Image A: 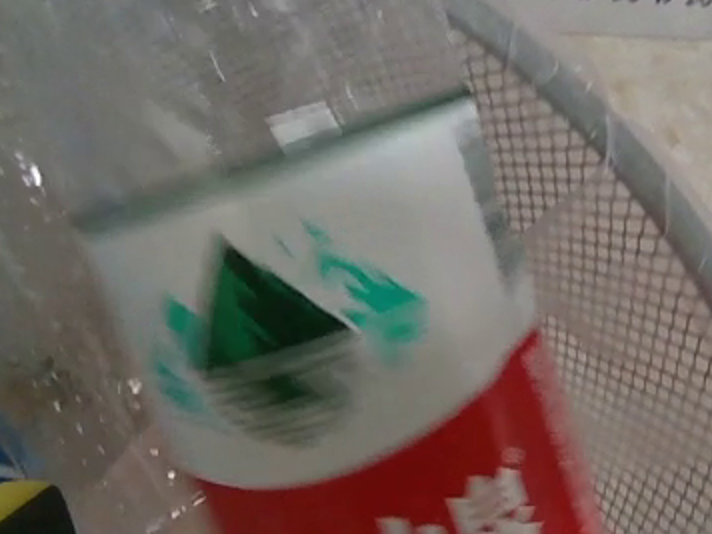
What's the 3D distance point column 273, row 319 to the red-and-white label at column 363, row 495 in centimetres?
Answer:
approx 2.7 centimetres
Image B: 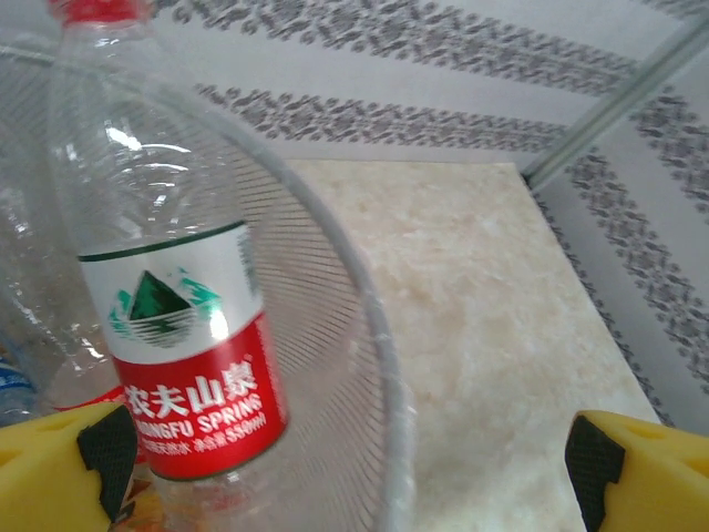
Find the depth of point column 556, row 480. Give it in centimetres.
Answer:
Roughly 51.2 centimetres.
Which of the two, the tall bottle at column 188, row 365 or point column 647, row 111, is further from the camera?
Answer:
I'd go with point column 647, row 111.
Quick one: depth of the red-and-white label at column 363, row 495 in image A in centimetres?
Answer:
10.9 centimetres.
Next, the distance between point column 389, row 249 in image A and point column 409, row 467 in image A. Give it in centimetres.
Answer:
About 3.0 centimetres apart.
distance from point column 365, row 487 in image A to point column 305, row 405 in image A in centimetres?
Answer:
My estimate is 1.4 centimetres.
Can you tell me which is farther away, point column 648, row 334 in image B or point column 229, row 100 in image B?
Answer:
Point column 648, row 334 in image B is further.
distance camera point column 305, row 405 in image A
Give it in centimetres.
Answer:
Depth: 10.9 centimetres.
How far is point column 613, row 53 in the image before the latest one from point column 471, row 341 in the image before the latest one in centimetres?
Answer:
Around 47.5 centimetres, point to point.
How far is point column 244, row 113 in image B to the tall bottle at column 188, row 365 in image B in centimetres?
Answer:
Around 39.8 centimetres, point to point.
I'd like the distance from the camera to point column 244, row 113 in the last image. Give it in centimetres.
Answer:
Roughly 48.7 centimetres.
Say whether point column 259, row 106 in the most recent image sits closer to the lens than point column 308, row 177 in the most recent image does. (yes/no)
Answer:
Yes
